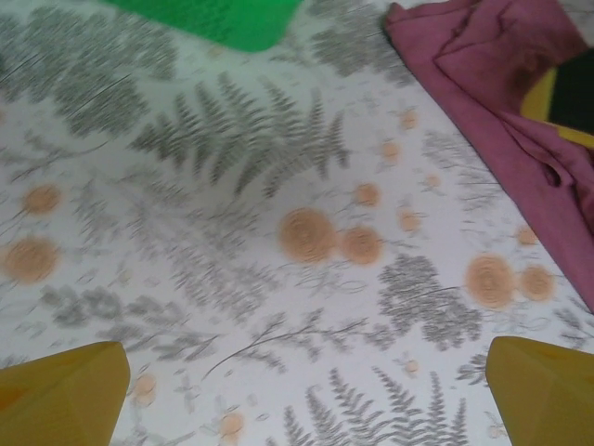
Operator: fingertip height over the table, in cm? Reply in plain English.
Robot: The tips are 14.9 cm up.
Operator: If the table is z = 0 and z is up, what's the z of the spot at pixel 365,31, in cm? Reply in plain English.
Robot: Its height is 0.0 cm.
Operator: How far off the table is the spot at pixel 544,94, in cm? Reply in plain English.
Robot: It's 6.7 cm up.
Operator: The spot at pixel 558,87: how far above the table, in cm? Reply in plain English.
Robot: Its height is 7.6 cm.
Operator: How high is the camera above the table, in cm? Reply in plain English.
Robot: The camera is at 24.7 cm.
